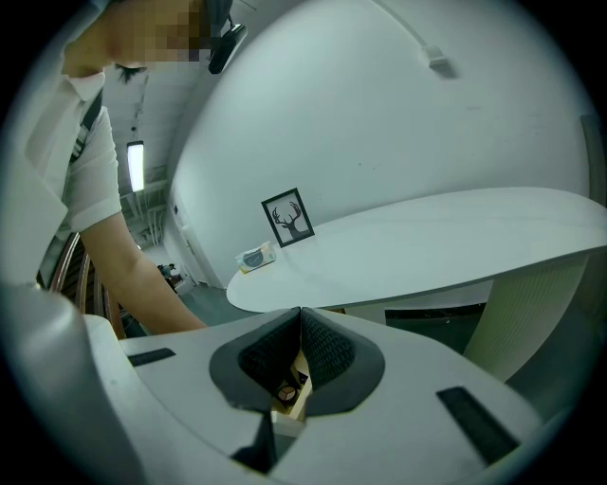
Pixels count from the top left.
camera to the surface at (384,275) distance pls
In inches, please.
I'd say 8.0 in.

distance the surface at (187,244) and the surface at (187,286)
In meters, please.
About 2.064 m apart.

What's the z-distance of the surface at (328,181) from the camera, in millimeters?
Depth: 702 mm.

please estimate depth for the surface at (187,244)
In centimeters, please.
It's about 263.5 cm away.

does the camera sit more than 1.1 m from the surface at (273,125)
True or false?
False

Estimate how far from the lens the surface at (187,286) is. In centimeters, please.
Depth: 368.6 cm.

